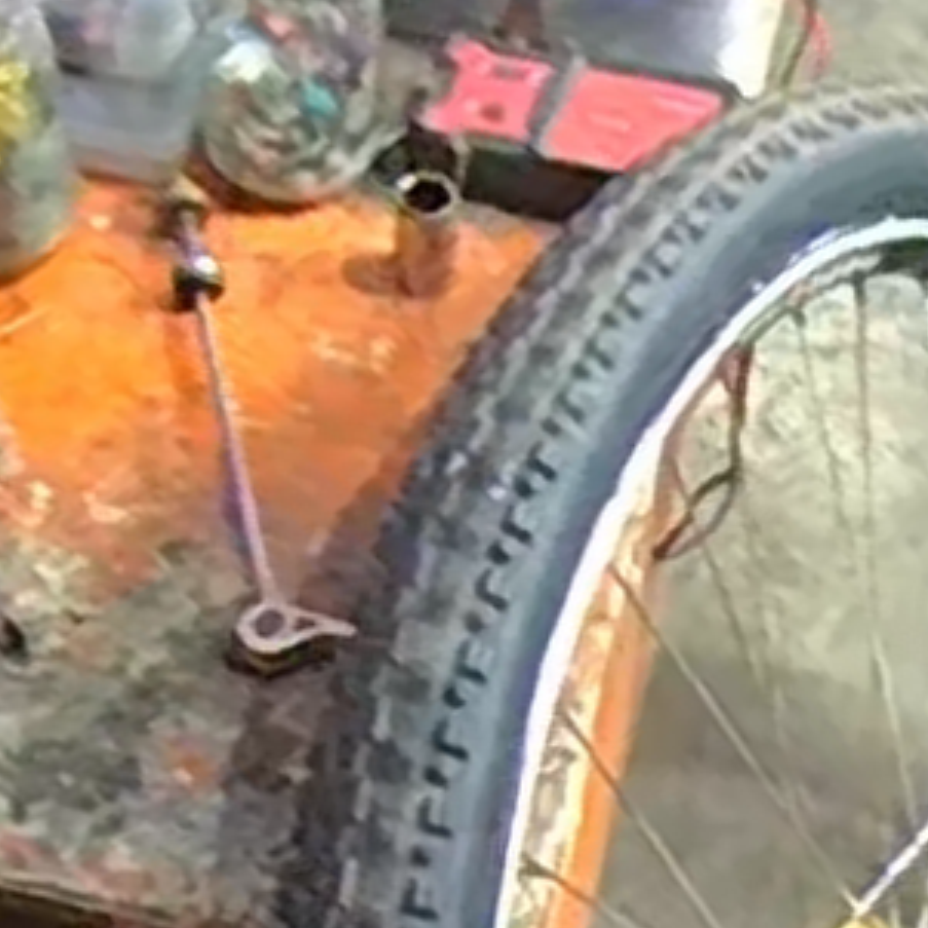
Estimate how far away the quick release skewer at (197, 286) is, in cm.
69.1
